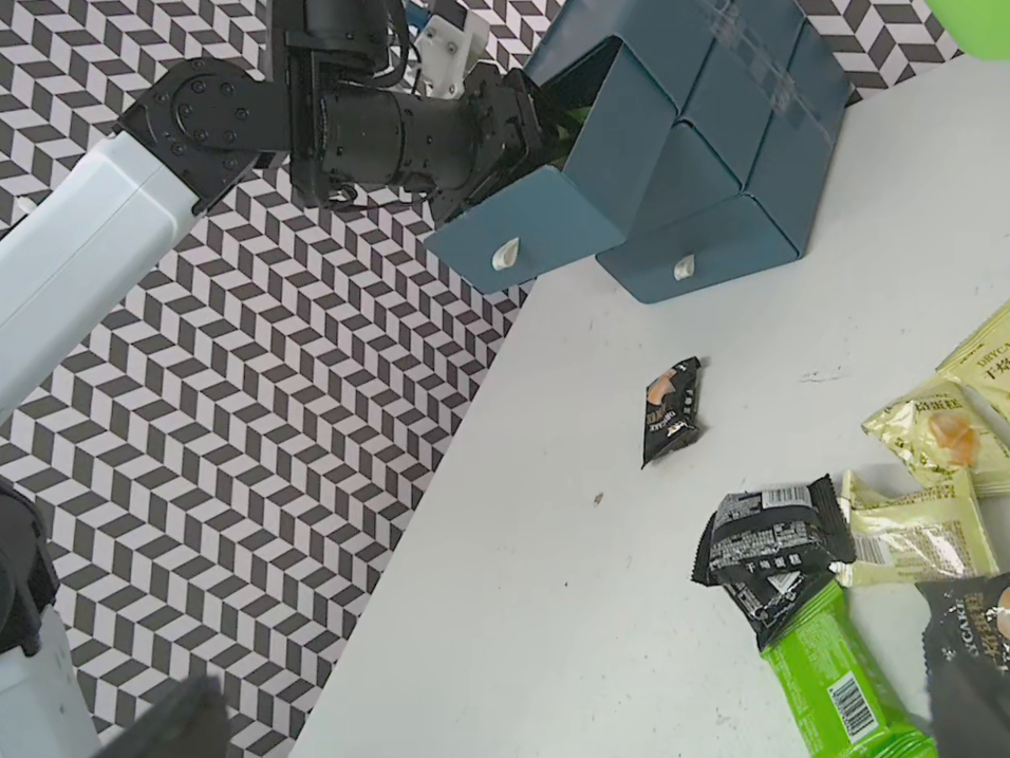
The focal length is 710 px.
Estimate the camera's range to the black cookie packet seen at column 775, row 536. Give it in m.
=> 0.365
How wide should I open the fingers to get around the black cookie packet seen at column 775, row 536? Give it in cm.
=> 7.8
